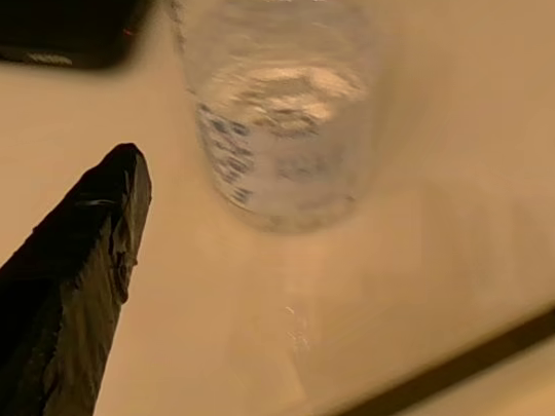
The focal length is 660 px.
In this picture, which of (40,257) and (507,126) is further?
(507,126)

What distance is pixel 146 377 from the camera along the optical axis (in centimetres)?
24.3

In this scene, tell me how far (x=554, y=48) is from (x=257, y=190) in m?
0.172

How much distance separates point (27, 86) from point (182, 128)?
75 mm

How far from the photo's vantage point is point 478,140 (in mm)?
284

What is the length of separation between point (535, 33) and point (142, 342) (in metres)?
0.229

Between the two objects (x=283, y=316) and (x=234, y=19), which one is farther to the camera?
(x=283, y=316)

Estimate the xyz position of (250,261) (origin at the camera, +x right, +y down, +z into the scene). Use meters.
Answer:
(-0.010, 0.021, 0.263)

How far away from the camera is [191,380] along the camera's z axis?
0.242 metres

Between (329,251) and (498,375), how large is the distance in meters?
0.080

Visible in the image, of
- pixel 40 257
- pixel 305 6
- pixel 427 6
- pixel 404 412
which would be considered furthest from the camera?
pixel 427 6

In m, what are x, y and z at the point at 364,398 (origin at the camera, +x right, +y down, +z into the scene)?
(0.032, 0.069, 0.237)

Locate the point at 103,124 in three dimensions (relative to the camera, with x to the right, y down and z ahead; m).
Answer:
(-0.075, -0.036, 0.296)

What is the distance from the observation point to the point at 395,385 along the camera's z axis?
9.41 inches

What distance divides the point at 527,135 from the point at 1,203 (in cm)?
22.5

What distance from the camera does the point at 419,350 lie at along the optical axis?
0.797 ft

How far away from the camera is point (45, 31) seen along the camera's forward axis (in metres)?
0.296

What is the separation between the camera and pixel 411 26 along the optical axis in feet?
1.041

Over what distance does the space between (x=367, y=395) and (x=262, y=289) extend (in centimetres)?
5.6

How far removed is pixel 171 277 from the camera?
261 mm

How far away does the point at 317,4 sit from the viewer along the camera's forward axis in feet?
0.549

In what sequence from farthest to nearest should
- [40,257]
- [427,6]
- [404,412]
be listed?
[427,6] > [404,412] > [40,257]

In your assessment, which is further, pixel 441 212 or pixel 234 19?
pixel 441 212
